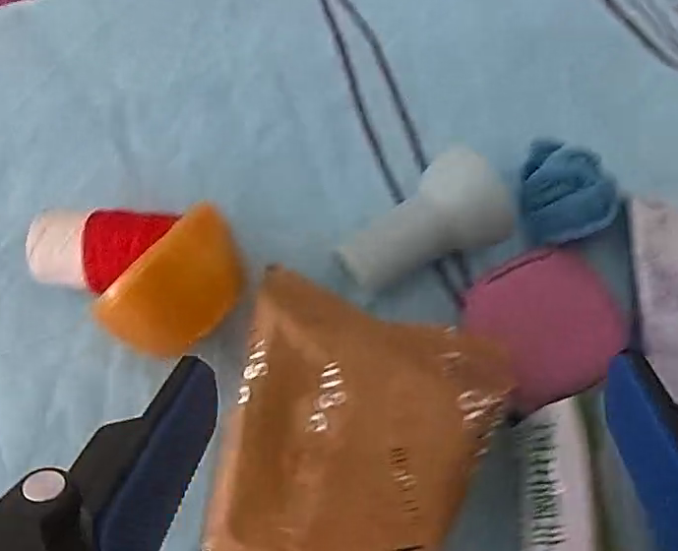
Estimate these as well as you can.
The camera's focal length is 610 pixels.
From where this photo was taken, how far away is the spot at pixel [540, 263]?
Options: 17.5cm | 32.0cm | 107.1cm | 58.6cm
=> 17.5cm
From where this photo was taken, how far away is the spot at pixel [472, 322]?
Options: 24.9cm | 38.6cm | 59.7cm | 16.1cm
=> 16.1cm
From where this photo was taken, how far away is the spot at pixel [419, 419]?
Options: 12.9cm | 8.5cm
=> 12.9cm
